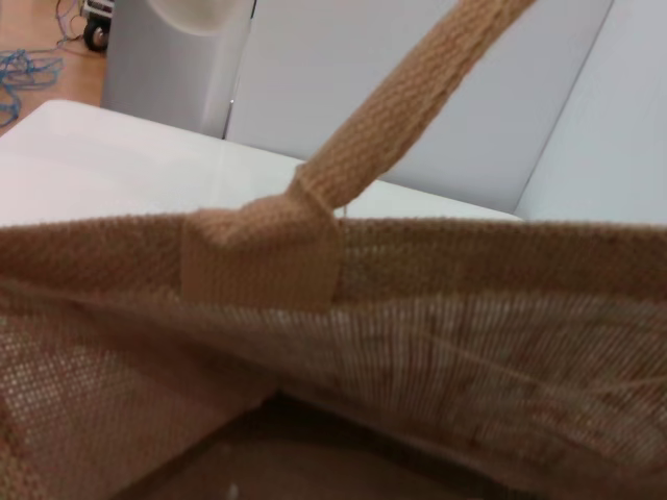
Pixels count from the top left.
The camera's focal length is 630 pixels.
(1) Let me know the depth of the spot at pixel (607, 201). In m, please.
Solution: 0.610 m.
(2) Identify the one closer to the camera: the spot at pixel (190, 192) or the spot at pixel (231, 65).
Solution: The spot at pixel (190, 192).
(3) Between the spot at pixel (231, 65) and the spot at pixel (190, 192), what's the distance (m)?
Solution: 0.185 m.
